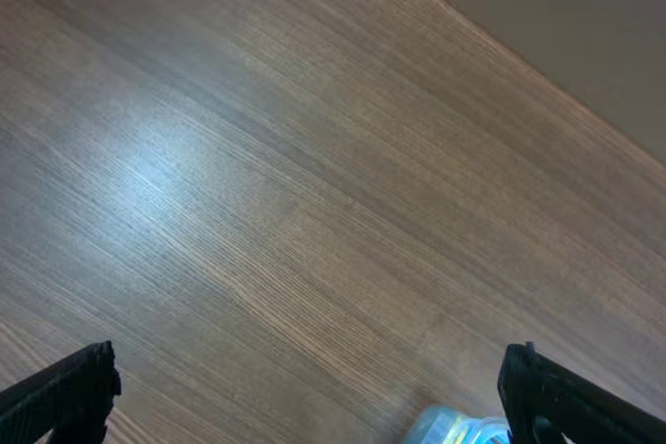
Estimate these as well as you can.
Q1. In this image, how far are the gripper's fingertips from the bottle in millimeters? Digits only.
A1. 301

